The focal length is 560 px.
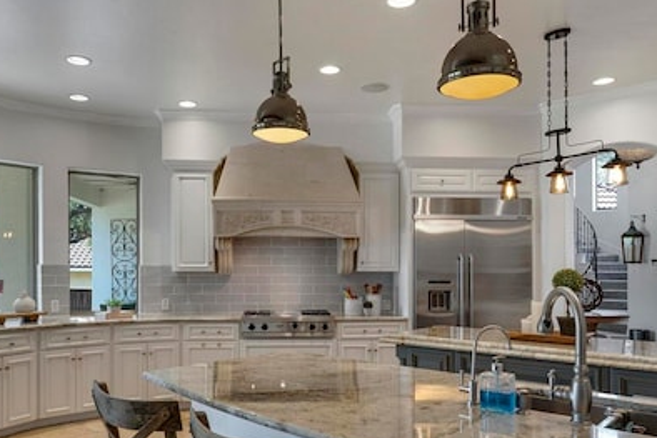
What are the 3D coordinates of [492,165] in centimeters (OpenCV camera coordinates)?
(162, -52, 567)

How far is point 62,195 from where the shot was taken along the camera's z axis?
18.4ft

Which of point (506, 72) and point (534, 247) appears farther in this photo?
point (534, 247)

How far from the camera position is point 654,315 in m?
8.38

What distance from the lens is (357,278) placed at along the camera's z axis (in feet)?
20.2

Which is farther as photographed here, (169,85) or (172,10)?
(169,85)

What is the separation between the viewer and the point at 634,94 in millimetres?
5095

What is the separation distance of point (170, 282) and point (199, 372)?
3.66 meters

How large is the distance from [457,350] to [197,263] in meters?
3.06

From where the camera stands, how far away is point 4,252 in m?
5.24

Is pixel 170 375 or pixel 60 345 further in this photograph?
pixel 60 345

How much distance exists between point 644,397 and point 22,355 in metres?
4.57

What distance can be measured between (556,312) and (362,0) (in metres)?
3.49

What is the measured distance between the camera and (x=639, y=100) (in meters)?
5.08

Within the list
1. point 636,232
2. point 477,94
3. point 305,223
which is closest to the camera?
point 477,94

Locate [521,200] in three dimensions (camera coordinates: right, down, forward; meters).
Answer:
(1.88, -0.17, 5.60)

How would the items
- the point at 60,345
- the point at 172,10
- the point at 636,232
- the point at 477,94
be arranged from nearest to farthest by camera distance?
the point at 477,94
the point at 172,10
the point at 60,345
the point at 636,232

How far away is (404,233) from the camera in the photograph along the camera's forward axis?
5.73 metres

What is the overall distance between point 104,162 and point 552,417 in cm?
529

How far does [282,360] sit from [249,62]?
2510 mm

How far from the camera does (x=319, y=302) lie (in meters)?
6.07

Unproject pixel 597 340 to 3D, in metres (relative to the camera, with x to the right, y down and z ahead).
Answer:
(1.71, 0.78, 3.61)

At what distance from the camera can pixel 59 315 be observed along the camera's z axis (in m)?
5.43
